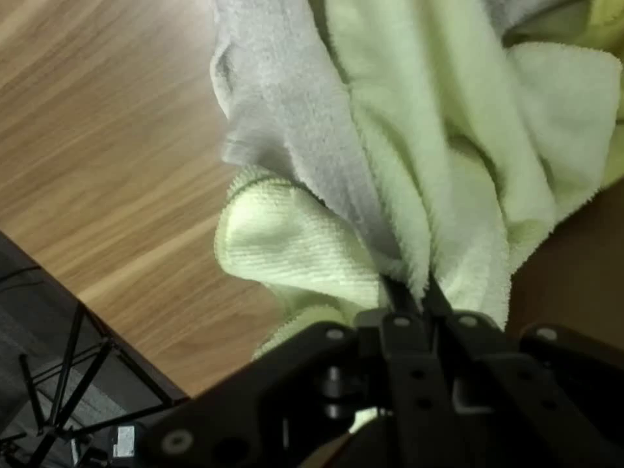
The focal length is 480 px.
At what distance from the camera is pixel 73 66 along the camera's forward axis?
0.305 metres

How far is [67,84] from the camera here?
12.27 inches

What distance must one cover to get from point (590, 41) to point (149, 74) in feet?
0.826

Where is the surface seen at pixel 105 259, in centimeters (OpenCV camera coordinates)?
(-16.5, 2.0, 38.3)

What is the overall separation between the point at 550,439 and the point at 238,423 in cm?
5.4

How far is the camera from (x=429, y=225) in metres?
0.160

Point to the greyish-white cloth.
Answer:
(305, 111)

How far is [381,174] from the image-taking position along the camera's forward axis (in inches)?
6.35

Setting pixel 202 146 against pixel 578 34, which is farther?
pixel 202 146

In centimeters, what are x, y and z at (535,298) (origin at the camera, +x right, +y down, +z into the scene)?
(10.4, 3.0, 21.9)

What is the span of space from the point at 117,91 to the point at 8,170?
110mm

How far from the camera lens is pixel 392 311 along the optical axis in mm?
137

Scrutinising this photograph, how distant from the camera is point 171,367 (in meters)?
0.444

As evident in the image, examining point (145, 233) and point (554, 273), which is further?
point (145, 233)

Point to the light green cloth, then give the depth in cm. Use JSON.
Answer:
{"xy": [422, 129], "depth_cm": 16.3}

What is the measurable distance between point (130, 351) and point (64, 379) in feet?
1.117

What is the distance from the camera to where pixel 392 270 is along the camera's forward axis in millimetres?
164

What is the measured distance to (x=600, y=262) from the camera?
0.210 meters

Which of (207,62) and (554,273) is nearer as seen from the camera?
(554,273)
